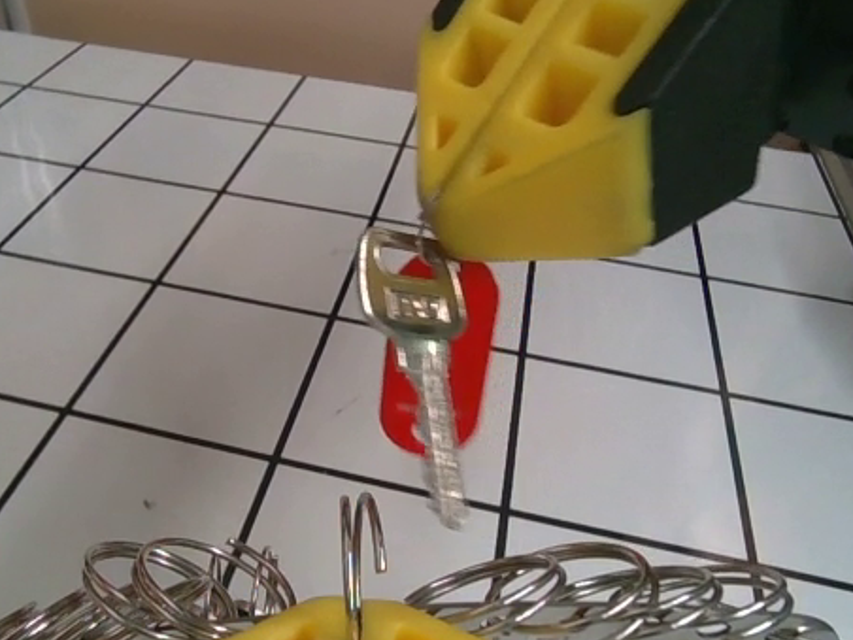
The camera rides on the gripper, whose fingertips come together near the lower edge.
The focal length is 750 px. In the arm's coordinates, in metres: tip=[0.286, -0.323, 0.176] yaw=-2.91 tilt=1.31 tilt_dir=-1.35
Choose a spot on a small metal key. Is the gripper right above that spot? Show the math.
Small metal key: pixel (418, 314)
Spot straight below the gripper: below the image
Error right in the image ≈ 0.010 m
Error up in the image ≈ 0.057 m
Image right, in the arm's axes = (cos(yaw), sin(yaw)) = (cos(-2.91), sin(-2.91)) = (-0.973, -0.230)
Image up, in the arm's axes = (-sin(yaw), cos(yaw)) = (0.230, -0.973)
Move = error right × image right + error up × image up = 0.010 × (-0.973, -0.230) + 0.057 × (0.230, -0.973) = (0.003, -0.058) m
Goal = tip + move = (0.286, -0.323) + (0.003, -0.058) = (0.289, -0.381) m
Distance to move = √(0.003² + (-0.058)²) = 0.058 m
Lined up (within 0.02 m)? 0.058 ≥ 0.02, so no
